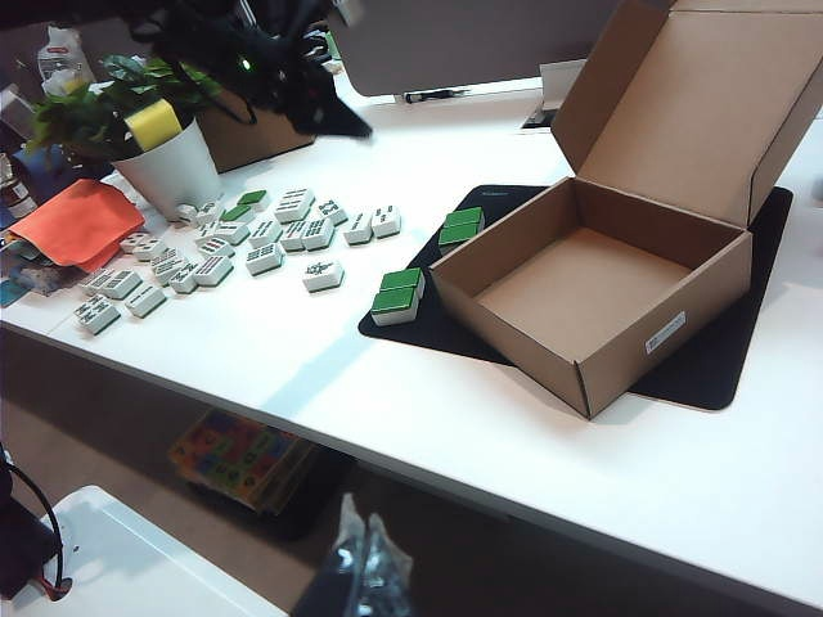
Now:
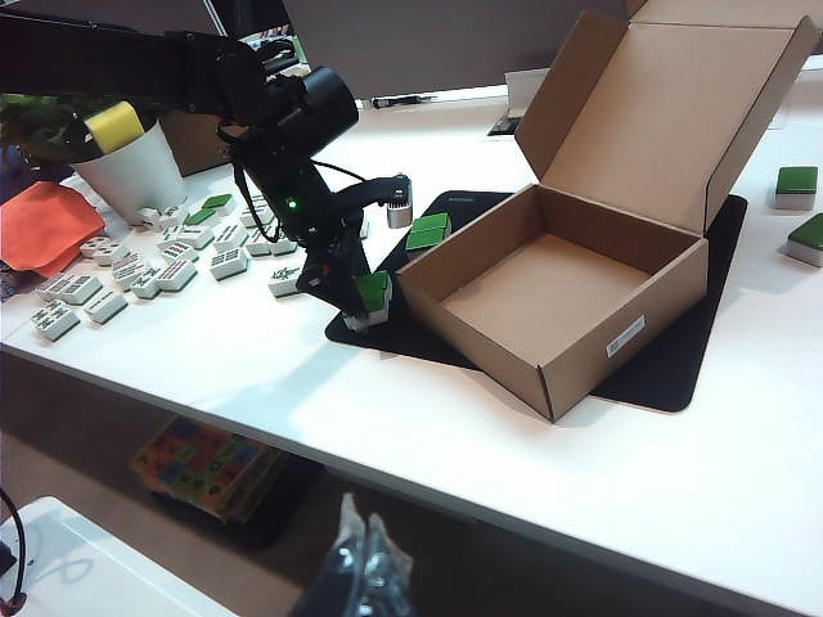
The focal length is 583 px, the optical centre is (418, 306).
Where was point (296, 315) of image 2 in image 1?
[328, 309]
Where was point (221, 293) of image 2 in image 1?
[257, 288]
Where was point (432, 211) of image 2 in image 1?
[465, 206]
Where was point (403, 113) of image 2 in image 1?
[436, 107]
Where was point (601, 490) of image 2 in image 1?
[639, 489]
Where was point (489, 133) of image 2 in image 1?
[522, 126]
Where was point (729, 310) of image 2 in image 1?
[773, 306]
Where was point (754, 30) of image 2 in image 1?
[800, 16]
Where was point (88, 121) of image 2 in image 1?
[128, 119]
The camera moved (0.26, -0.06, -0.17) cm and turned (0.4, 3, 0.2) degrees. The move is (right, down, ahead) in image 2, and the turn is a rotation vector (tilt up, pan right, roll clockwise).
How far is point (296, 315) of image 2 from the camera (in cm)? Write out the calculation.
Match in image 1: (328, 309)
Lens distortion: small
With the camera's turn undone = (328, 309) rotated by (-0.4, -3, -0.2) degrees = (296, 313)
Disparity in y = 313 - 315 = -2 px, too small to triangulate
Depth ≈ 67.1 cm
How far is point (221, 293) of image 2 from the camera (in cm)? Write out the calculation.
Match in image 1: (257, 288)
Lens distortion: small
With the camera's turn undone = (257, 288) rotated by (-0.4, -3, -0.2) degrees = (224, 292)
Disparity in x = 224 - 221 = 3 px, too small to triangulate
Depth ≈ 75.6 cm
